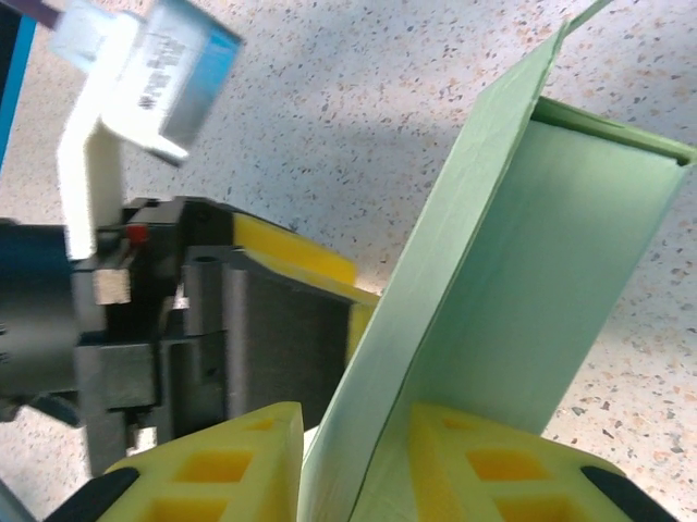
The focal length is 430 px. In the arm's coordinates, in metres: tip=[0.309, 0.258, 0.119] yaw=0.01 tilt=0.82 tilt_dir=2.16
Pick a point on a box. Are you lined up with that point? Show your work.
Box: pixel (567, 250)
Going straight down, the gripper lands at: (356, 423)
Error right in the picture ≈ 0.044 m
Error up in the picture ≈ 0.036 m
Picture right, in the arm's axes = (cos(yaw), sin(yaw)) = (cos(0.01), sin(0.01)) = (1.000, 0.010)
Picture up, in the arm's axes = (-sin(yaw), cos(yaw)) = (-0.010, 1.000)
Move = error right × picture right + error up × picture up = 0.044 × (1.000, 0.010) + 0.036 × (-0.010, 1.000) = (0.044, 0.036) m
Goal = tip + move = (0.309, 0.258) + (0.044, 0.036) = (0.353, 0.294) m
Length of the move = √(0.044² + 0.036²) = 0.057 m
Lined up (within 0.02 m)? 0.057 ≥ 0.02, so no
